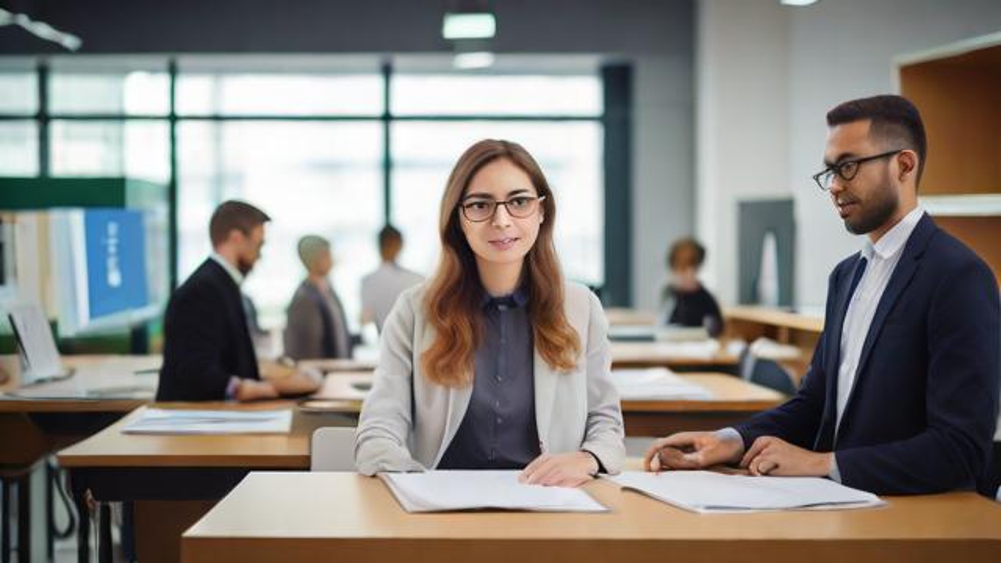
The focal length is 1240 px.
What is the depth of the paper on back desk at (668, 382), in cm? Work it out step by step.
Endpoints: (619, 392), (711, 392)
True size ~ 32.5 cm
Size in pixels = 711 - 619 = 92 px
Depth = focal length * true size / size in pixels = 1240 * 32.5 / 92 = 438.0 cm
